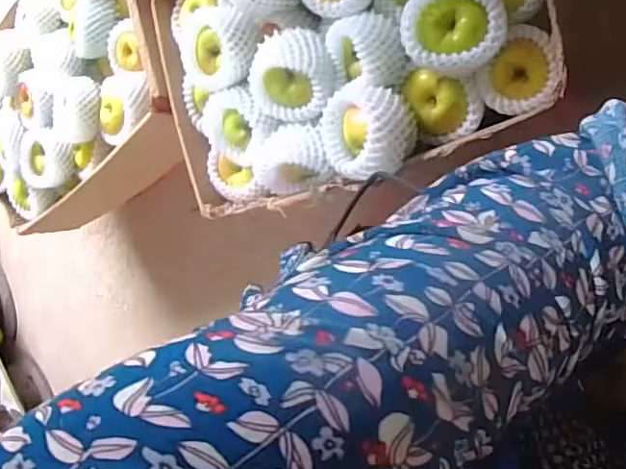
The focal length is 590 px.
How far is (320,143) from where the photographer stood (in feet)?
1.732

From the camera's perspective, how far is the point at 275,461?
0.115 meters

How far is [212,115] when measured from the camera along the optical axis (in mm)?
587

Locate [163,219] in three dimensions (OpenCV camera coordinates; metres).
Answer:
(-0.265, -0.019, 1.018)

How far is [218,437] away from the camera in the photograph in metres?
0.114

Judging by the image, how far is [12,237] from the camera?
1318mm

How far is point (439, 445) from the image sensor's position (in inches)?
5.35

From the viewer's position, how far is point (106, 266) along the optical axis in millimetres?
1172

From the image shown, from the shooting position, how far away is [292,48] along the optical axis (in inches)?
20.41

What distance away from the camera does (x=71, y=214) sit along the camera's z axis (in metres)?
0.925
